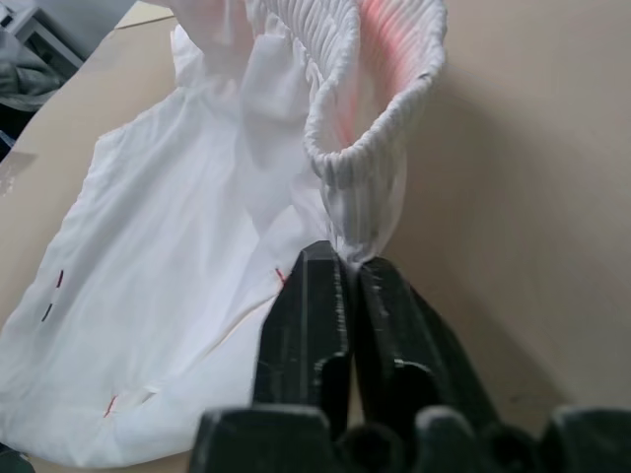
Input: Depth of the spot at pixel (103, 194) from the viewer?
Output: 30.3 centimetres
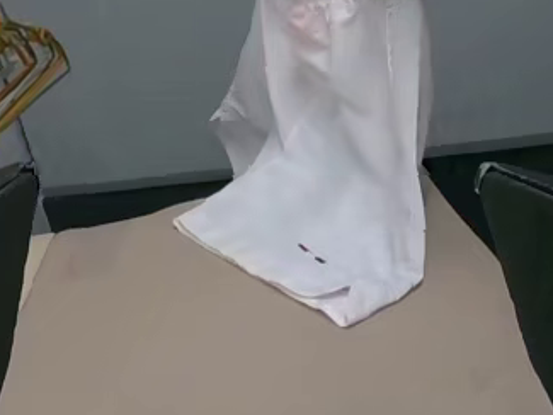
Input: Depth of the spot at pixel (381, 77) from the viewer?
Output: 59.6 centimetres
